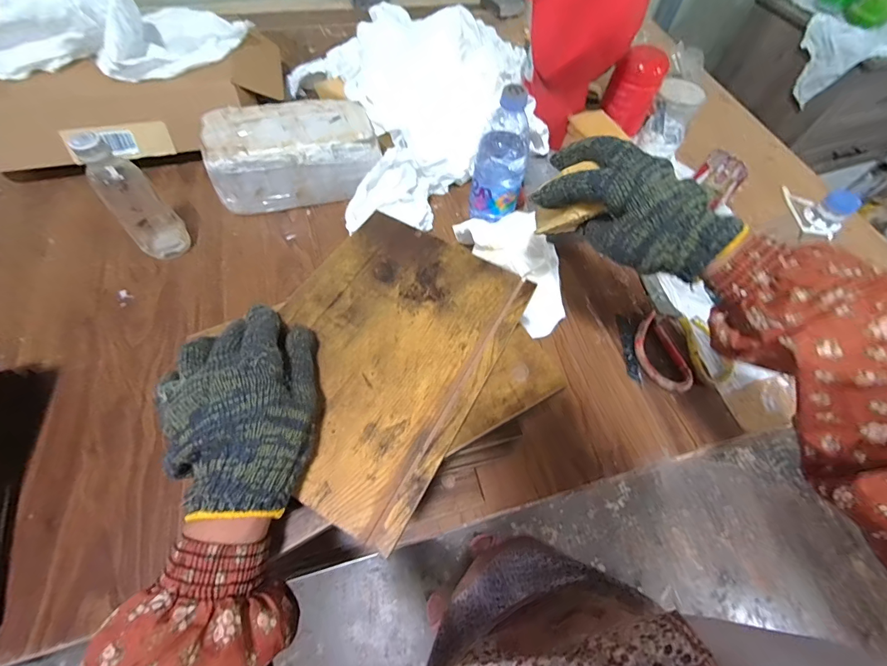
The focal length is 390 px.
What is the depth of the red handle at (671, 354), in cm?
49.9
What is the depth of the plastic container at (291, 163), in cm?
58.0
